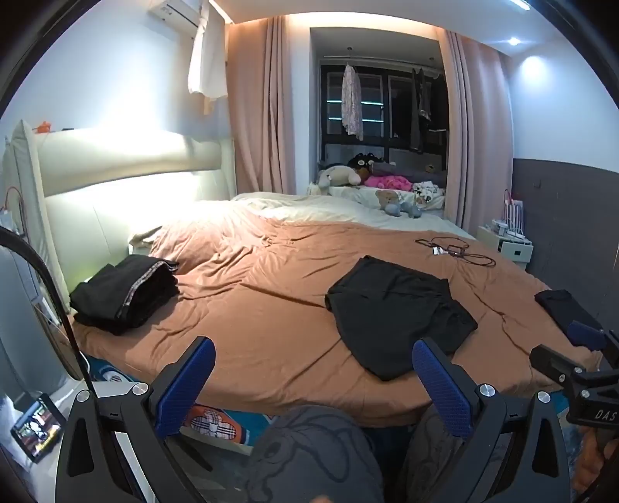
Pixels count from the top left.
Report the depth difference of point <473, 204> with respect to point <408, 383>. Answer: The extra depth of point <473, 204> over point <408, 383> is 120.4 centimeters.
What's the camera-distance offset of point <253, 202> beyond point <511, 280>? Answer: Behind point <511, 280>, at a greater camera distance, sits point <253, 202>, by 69.2 centimeters.
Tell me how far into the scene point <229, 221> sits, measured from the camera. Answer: Looking through the camera, point <229, 221> is about 102.3 centimeters away.
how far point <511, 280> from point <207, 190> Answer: The 3D distance between point <511, 280> and point <207, 190> comes to 174.8 centimeters.
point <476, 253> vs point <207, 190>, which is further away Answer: Seen from the camera, of point <476, 253> and point <207, 190> the further one is point <207, 190>.
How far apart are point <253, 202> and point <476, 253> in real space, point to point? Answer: Going straight from point <253, 202> to point <476, 253> covers 121.0 centimeters.
